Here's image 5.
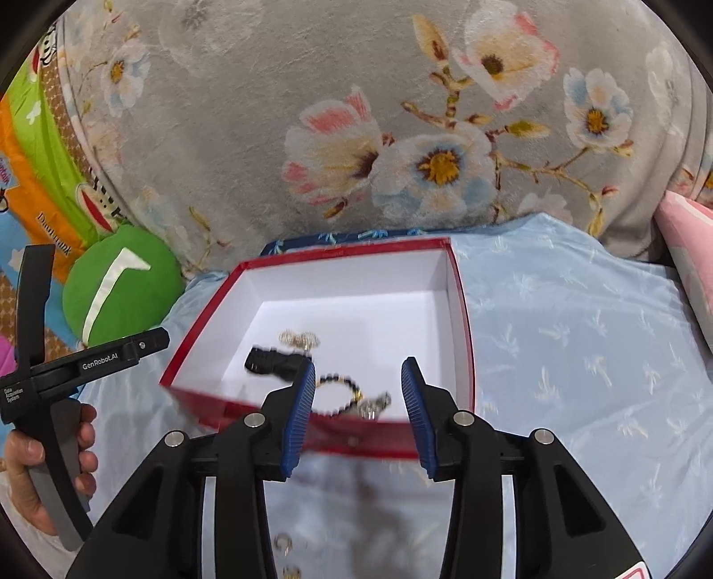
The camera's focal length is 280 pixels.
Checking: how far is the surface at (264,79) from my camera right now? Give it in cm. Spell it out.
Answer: twenty-nine centimetres
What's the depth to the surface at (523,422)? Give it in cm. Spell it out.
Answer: twenty-three centimetres
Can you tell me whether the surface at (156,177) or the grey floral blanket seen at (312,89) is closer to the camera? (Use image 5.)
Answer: the grey floral blanket seen at (312,89)
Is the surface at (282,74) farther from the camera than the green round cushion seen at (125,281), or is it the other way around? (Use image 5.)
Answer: the green round cushion seen at (125,281)
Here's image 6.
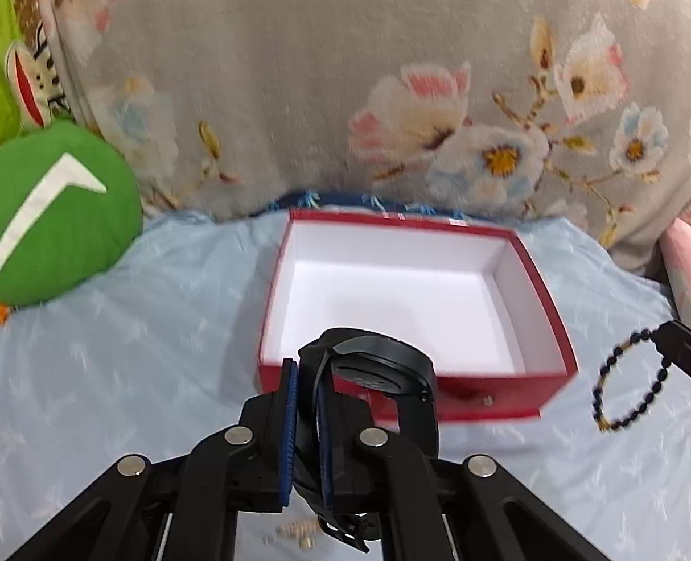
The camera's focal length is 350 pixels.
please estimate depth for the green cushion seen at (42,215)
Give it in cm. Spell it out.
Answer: thirty-eight centimetres
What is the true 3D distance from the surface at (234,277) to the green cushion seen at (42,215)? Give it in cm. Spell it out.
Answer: thirty-three centimetres
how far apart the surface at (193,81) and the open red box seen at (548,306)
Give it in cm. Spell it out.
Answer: fifty-six centimetres
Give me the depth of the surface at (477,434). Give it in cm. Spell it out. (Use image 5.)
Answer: seven centimetres
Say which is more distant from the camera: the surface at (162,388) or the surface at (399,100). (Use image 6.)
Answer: the surface at (399,100)
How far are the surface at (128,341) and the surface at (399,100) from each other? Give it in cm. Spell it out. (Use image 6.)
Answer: forty-nine centimetres
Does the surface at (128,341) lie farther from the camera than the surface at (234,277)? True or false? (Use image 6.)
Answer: false
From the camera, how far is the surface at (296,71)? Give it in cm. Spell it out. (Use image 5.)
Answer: twenty-eight centimetres
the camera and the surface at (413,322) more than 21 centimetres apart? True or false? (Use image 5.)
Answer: true
